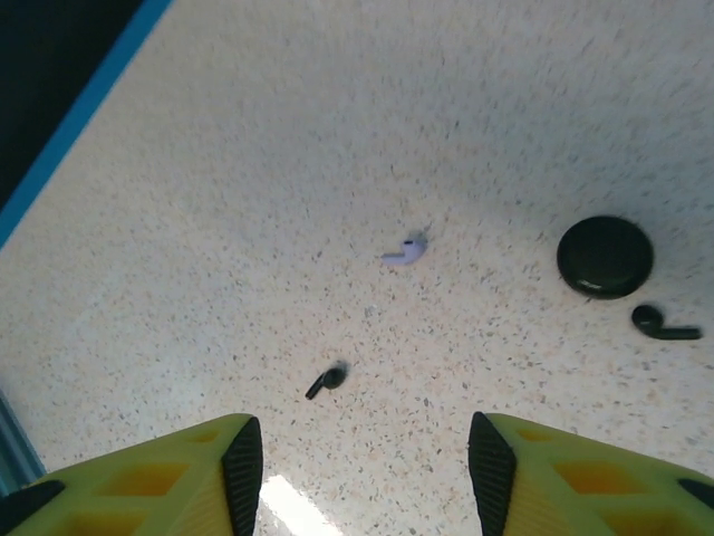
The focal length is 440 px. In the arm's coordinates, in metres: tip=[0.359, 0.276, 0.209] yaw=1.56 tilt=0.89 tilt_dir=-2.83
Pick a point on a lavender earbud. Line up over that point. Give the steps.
Lavender earbud: pixel (413, 248)
Where the gripper would land: (481, 439)
Error right in the image ≈ -0.030 m
Error up in the image ≈ 0.123 m
Image right, in the arm's axes = (cos(yaw), sin(yaw)) = (cos(1.56), sin(1.56)) = (0.011, 1.000)
Image up, in the arm's axes = (-sin(yaw), cos(yaw)) = (-1.000, 0.011)
Move = error right × image right + error up × image up = -0.030 × (0.011, 1.000) + 0.123 × (-1.000, 0.011) = (-0.123, -0.029) m
Goal = tip + move = (0.359, 0.276) + (-0.123, -0.029) = (0.236, 0.247) m
Distance to move = √((-0.123)² + (-0.029)²) = 0.126 m
Lined up before the move (within 0.02 m)? 0.126 ≥ 0.02, so no
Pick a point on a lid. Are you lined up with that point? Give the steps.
Lid: pixel (606, 254)
Where the gripper would land: (481, 439)
Error right in the image ≈ 0.081 m
Error up in the image ≈ 0.096 m
Image right, in the arm's axes = (cos(yaw), sin(yaw)) = (cos(1.56), sin(1.56)) = (0.011, 1.000)
Image up, in the arm's axes = (-sin(yaw), cos(yaw)) = (-1.000, 0.011)
Move = error right × image right + error up × image up = 0.081 × (0.011, 1.000) + 0.096 × (-1.000, 0.011) = (-0.095, 0.082) m
Goal = tip + move = (0.359, 0.276) + (-0.095, 0.082) = (0.264, 0.358) m
Distance to move = √((-0.095)² + 0.082²) = 0.125 m
Lined up (within 0.02 m)? 0.125 ≥ 0.02, so no
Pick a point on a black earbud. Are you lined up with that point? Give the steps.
Black earbud: pixel (648, 318)
Where the gripper would land: (481, 439)
Error right in the image ≈ 0.096 m
Error up in the image ≈ 0.060 m
Image right, in the arm's axes = (cos(yaw), sin(yaw)) = (cos(1.56), sin(1.56)) = (0.011, 1.000)
Image up, in the arm's axes = (-sin(yaw), cos(yaw)) = (-1.000, 0.011)
Move = error right × image right + error up × image up = 0.096 × (0.011, 1.000) + 0.060 × (-1.000, 0.011) = (-0.059, 0.097) m
Goal = tip + move = (0.359, 0.276) + (-0.059, 0.097) = (0.300, 0.373) m
Distance to move = √((-0.059)² + 0.097²) = 0.114 m
Lined up (within 0.02 m)? 0.114 ≥ 0.02, so no
